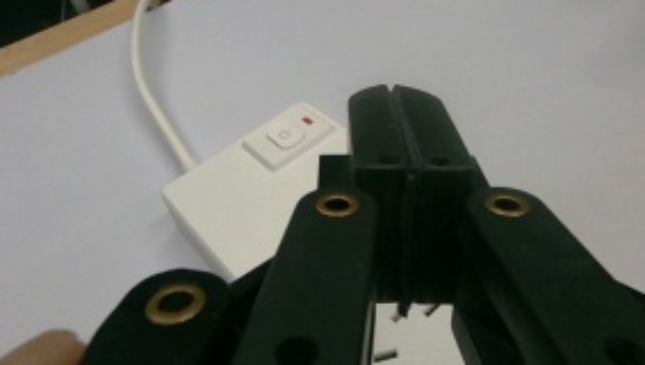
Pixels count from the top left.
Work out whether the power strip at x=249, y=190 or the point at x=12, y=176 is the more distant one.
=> The point at x=12, y=176.
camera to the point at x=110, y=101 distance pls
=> Approx. 0.339m.
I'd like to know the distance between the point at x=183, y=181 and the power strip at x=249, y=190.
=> Approx. 0.034m.
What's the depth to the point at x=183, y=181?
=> Approx. 0.236m.
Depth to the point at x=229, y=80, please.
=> Approx. 0.332m.
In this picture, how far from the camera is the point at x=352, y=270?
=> Approx. 0.065m.
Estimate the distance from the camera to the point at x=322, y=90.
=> Approx. 0.308m.
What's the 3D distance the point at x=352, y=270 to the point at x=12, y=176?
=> Approx. 0.301m.
